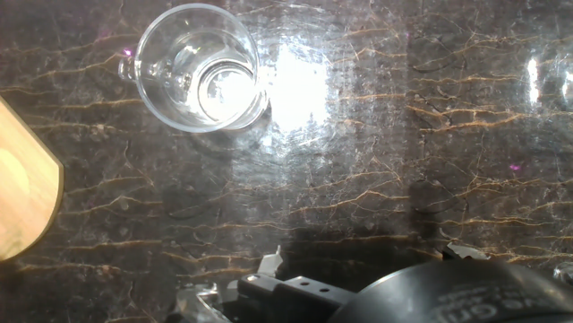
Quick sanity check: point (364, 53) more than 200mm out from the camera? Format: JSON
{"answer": true}
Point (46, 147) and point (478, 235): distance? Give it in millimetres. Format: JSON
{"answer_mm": 459}
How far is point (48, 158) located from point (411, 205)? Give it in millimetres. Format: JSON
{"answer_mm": 378}
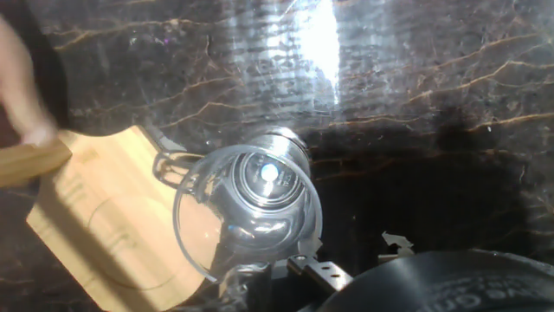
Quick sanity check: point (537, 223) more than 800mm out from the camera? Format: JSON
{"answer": false}
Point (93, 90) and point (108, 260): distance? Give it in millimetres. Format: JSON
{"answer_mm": 163}
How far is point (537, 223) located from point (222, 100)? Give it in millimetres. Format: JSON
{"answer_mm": 302}
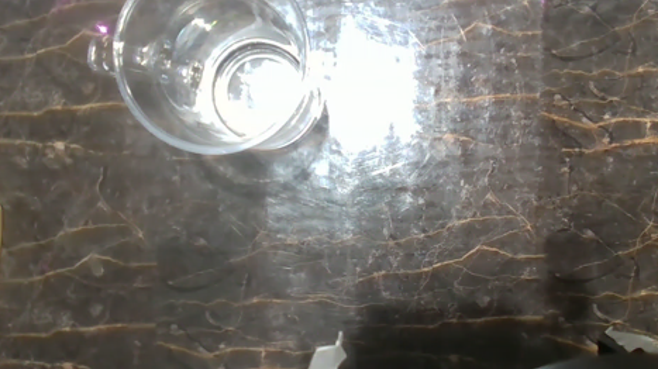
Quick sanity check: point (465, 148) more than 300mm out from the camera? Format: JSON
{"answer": true}
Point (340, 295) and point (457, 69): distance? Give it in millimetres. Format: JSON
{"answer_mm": 167}
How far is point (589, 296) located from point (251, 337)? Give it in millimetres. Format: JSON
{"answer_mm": 230}
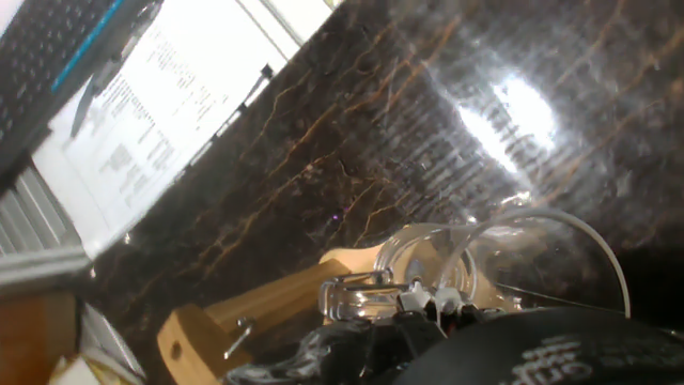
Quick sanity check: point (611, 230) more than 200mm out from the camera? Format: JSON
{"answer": true}
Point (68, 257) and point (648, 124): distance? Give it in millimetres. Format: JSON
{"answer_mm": 570}
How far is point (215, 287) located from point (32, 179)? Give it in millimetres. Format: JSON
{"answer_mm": 295}
